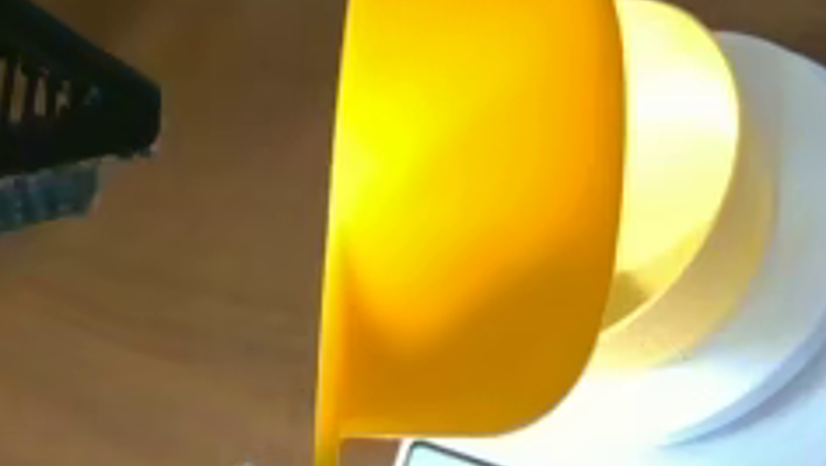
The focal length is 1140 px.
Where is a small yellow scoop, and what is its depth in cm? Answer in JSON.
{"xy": [477, 117], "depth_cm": 10.2}
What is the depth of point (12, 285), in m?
0.709
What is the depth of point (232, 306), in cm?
55.0
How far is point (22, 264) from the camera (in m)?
0.712
